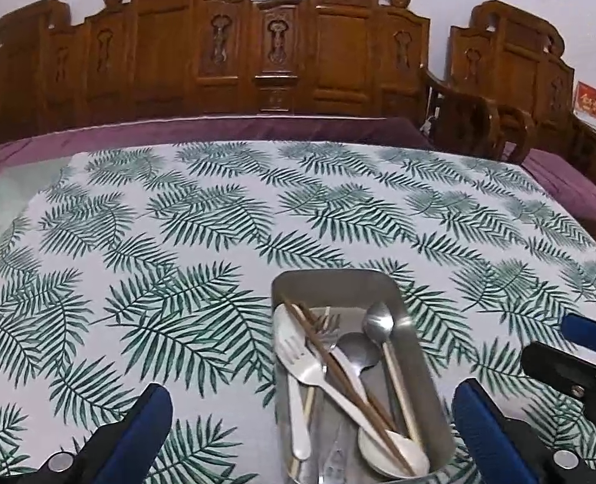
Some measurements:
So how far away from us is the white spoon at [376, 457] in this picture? The white spoon at [376, 457] sits about 9.1 inches away.
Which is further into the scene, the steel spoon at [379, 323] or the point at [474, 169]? The point at [474, 169].
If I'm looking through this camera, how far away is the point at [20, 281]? It's about 15.5 inches away.
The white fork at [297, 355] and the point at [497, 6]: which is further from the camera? It's the point at [497, 6].
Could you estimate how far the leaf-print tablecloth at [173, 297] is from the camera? 15.3 inches or so.
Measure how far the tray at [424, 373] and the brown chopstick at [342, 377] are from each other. Around 2.7 inches.
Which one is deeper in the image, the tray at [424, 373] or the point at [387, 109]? The point at [387, 109] lies farther out.
